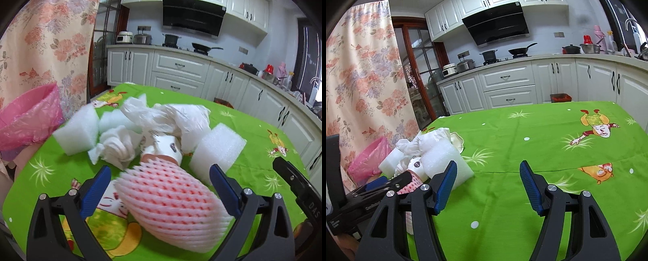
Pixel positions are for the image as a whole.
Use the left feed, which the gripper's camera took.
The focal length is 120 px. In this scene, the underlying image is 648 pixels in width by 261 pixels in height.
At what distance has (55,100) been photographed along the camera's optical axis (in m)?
0.198

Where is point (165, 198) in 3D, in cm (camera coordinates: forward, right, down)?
(9.4, 0.4, 5.6)

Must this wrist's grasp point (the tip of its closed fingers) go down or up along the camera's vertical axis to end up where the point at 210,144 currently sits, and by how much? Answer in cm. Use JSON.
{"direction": "up", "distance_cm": 2.0}

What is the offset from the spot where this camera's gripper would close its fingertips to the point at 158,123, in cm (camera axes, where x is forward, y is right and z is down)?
(3.8, -0.3, -4.7)

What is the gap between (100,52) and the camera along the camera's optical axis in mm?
1592

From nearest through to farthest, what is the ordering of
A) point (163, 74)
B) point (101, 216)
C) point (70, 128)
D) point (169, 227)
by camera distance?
point (169, 227) → point (101, 216) → point (70, 128) → point (163, 74)

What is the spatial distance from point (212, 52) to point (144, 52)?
1.098 m

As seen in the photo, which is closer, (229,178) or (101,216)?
(229,178)

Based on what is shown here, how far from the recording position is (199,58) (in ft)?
4.279

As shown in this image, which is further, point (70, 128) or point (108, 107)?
point (108, 107)

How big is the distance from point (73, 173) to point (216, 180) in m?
0.189

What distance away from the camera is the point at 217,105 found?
416mm

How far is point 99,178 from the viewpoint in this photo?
0.086 meters

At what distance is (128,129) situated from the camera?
17.4 centimetres

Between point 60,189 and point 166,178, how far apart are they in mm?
156

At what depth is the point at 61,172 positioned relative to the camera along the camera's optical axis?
5.54 inches

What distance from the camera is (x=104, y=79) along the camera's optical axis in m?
1.918

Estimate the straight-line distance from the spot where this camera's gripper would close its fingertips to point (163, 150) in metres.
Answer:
0.021

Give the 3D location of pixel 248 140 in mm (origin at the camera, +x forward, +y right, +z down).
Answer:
(273, 237, 21)

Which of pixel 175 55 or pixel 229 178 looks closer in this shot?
pixel 229 178

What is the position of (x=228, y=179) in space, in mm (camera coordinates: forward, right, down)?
(80, 52, 37)

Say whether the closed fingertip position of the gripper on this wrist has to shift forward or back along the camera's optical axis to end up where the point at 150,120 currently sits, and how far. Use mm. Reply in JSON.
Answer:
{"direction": "forward", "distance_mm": 34}

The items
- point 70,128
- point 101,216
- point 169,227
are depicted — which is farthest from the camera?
point 70,128

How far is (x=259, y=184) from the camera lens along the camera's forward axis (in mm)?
165

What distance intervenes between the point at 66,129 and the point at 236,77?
1.751m

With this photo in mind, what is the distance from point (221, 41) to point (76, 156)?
2.274 meters

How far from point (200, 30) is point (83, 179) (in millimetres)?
2180
